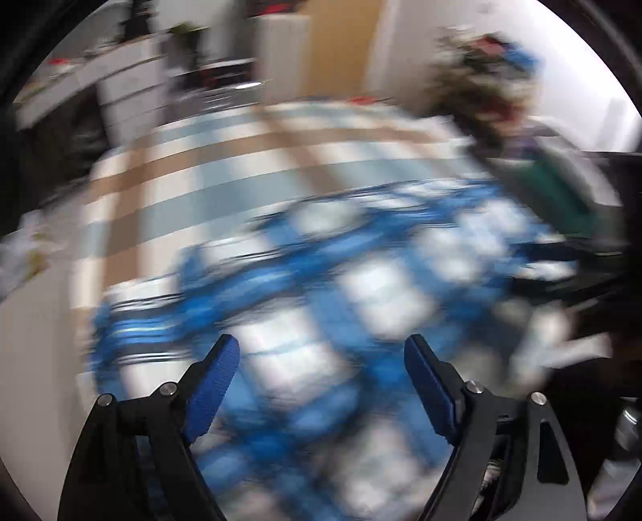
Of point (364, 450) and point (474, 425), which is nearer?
point (474, 425)

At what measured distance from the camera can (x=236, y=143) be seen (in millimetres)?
331

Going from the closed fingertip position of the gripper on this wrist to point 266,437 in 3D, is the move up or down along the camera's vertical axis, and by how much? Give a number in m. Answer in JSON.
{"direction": "down", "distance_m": 0.071}

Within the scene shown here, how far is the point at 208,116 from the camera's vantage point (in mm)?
400

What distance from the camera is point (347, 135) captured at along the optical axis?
1.304ft

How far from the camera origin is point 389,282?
0.219 metres

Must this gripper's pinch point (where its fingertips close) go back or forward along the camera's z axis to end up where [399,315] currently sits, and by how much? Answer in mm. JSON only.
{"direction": "forward", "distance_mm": 70}

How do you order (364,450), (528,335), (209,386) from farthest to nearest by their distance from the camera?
(528,335) > (364,450) > (209,386)

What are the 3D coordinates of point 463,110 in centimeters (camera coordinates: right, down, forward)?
(83.7, -95.8, 104.7)

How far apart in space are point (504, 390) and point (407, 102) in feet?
7.054

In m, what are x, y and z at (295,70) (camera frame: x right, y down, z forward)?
(-0.150, -1.178, 1.082)

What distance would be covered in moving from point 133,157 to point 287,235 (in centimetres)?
32.7

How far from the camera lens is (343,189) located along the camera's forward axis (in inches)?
11.40

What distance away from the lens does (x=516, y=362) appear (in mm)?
185

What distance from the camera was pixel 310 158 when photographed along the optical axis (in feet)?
1.068

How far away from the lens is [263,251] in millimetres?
217

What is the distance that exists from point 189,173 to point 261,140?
0.428 feet

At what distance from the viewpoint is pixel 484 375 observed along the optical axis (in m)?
0.176

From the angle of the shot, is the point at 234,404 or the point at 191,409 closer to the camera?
the point at 191,409

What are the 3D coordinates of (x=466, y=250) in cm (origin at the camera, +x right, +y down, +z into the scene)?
(17.9, -2.7, 26.6)

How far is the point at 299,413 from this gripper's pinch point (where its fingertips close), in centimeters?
6.2

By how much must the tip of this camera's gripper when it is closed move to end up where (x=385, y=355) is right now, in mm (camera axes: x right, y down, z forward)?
(49, 29, 47)

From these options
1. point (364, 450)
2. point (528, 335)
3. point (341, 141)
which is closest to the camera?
point (364, 450)

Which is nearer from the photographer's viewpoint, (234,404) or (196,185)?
(234,404)

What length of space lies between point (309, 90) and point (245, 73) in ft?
3.319

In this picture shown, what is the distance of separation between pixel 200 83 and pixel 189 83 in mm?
81

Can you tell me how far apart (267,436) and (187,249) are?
0.172 metres
